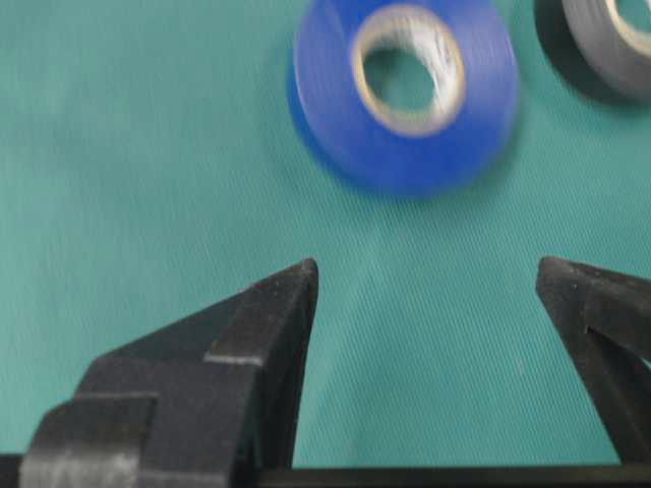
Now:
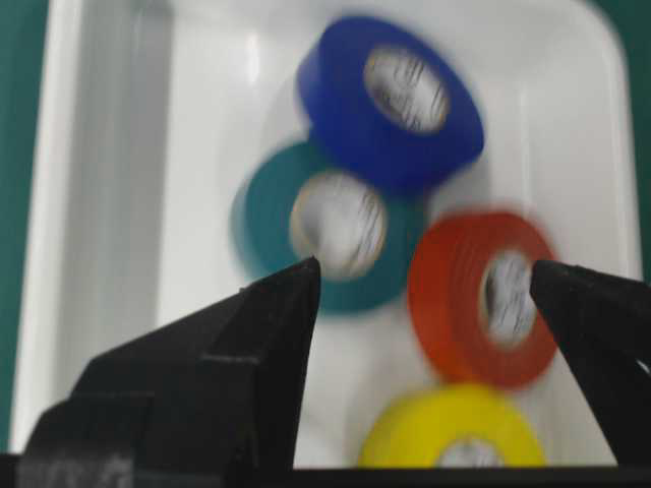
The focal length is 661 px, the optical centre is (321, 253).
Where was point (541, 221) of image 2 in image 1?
out of view
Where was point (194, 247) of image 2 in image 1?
out of view
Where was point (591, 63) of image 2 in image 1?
out of view
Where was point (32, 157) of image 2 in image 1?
out of view
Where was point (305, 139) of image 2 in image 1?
out of view
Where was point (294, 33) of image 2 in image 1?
out of view
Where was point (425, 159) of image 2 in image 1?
out of view
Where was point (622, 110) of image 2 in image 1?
out of view
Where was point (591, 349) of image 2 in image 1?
on the gripper
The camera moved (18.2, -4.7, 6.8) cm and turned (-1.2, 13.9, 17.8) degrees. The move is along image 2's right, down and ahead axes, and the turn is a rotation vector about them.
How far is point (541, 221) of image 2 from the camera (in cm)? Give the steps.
Same point in image 1: out of view, so can't triangulate
Depth ≈ 29.2 cm
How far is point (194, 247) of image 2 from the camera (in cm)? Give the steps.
Same point in image 1: out of view, so can't triangulate
Depth ≈ 23.5 cm
